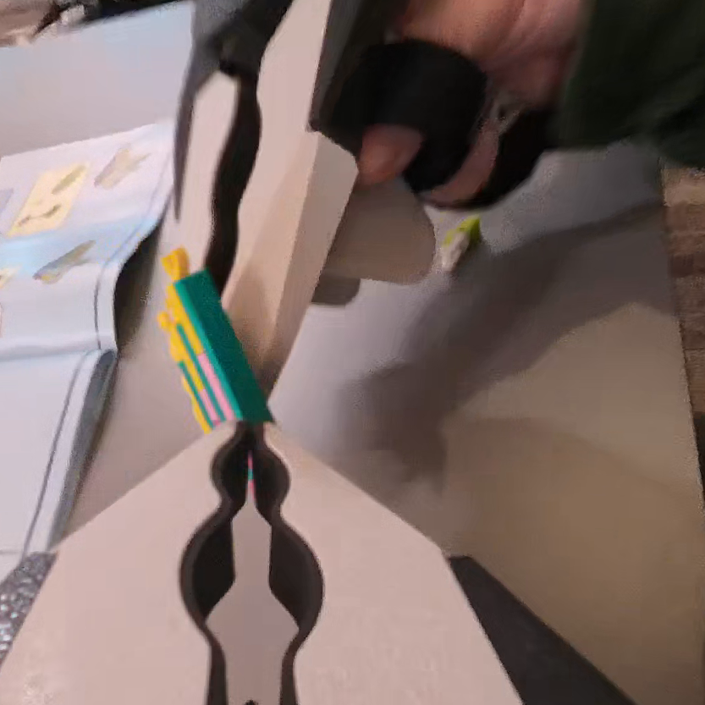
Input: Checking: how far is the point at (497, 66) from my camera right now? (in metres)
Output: 0.226 m
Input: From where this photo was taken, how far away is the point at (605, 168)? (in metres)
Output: 0.304 m
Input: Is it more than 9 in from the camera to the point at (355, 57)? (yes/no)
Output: No
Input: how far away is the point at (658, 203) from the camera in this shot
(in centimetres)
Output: 28.3 cm
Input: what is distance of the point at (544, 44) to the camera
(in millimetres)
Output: 228 mm
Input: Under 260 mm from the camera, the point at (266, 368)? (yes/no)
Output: Yes
